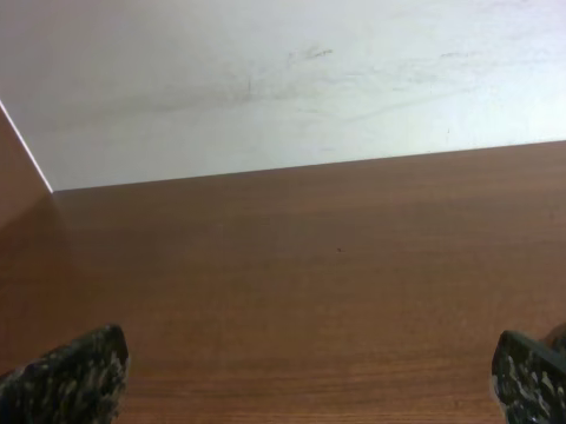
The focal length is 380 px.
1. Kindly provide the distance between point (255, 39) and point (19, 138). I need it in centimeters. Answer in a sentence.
I get 44.4 centimetres.
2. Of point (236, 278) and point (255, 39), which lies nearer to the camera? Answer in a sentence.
The closer one is point (236, 278).
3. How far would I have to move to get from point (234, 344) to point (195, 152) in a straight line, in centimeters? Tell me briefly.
Estimated: 40.0 centimetres.
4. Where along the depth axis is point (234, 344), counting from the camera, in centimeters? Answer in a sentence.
It's 33.1 centimetres away.
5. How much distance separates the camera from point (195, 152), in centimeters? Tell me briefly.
Roughly 65.3 centimetres from the viewpoint.
